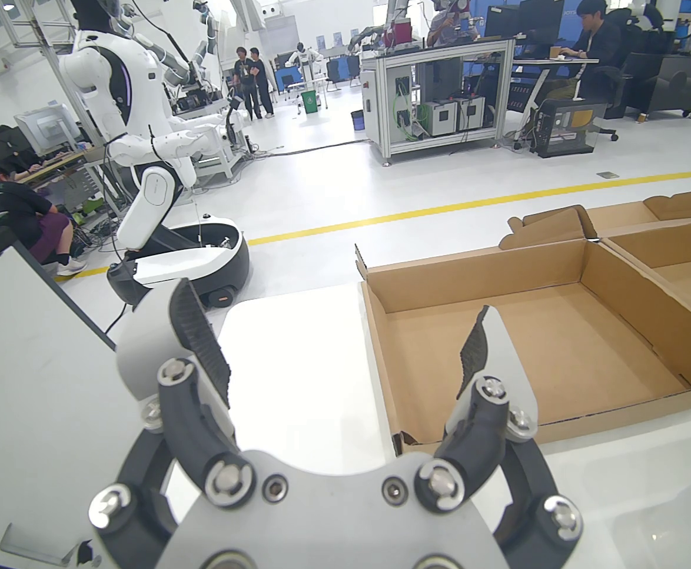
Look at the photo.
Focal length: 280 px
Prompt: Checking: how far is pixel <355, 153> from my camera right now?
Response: 343.0 centimeters

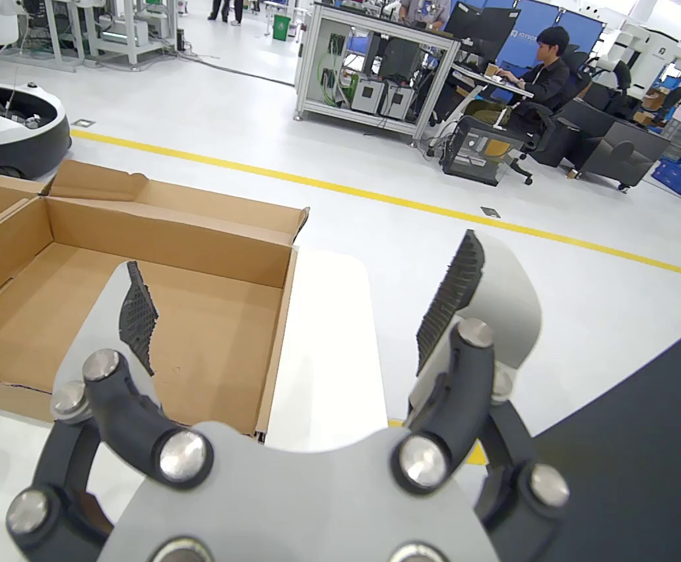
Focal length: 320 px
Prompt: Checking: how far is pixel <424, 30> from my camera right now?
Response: 247.8 centimeters

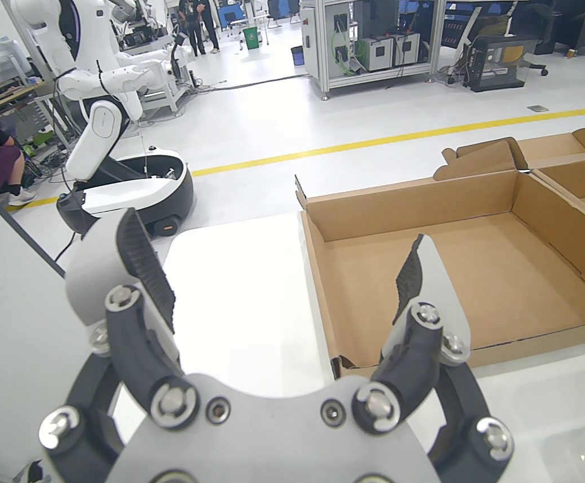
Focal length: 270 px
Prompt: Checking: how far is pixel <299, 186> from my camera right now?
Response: 42.6 centimeters

